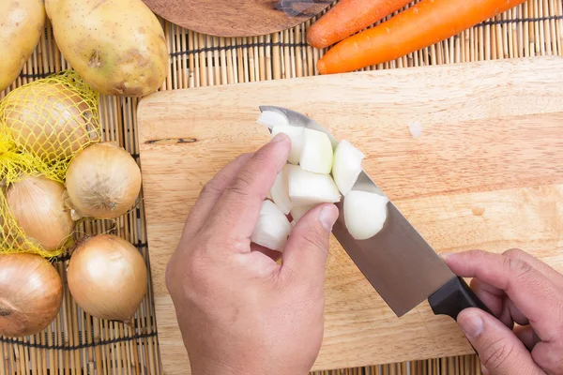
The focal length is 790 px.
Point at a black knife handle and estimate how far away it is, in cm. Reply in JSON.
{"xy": [455, 300], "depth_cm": 59.3}
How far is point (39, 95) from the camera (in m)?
0.64
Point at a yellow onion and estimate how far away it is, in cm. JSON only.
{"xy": [108, 277], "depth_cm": 62.8}
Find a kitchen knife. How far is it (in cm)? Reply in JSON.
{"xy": [397, 254], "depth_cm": 60.5}
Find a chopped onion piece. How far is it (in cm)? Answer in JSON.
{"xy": [346, 166], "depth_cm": 58.7}
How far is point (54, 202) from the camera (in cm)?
63.8
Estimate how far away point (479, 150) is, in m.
0.66
